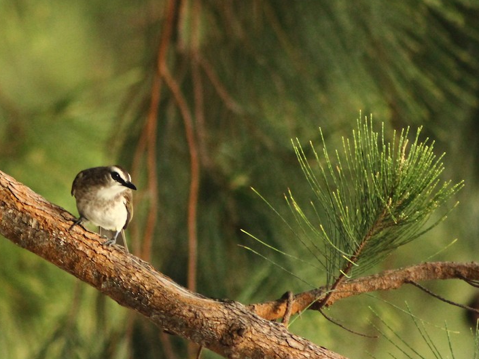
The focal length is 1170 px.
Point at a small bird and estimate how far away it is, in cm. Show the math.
Pixel: (104, 200)
Endpoints: (94, 167), (125, 249)
Apparent size = √((125 - 94)² + (249 - 167)²) = 88 px
True size ≈ 11.1 cm
Distance = focal length × true size / apparent size = 1170 × 11.1 / 88 = 147.6 cm
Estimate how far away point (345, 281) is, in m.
1.14
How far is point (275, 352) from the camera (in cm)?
110.4
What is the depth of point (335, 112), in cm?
178.4
